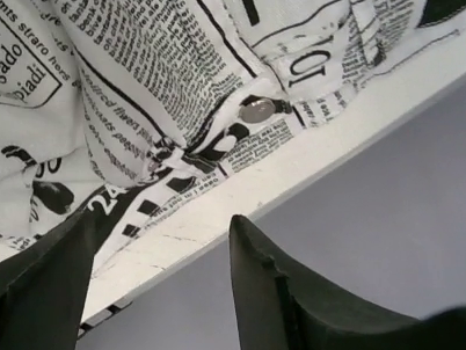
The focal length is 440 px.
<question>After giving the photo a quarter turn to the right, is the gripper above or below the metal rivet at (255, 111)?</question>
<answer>Above.</answer>
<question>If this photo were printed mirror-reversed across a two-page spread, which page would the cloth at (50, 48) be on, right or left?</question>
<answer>Right.</answer>
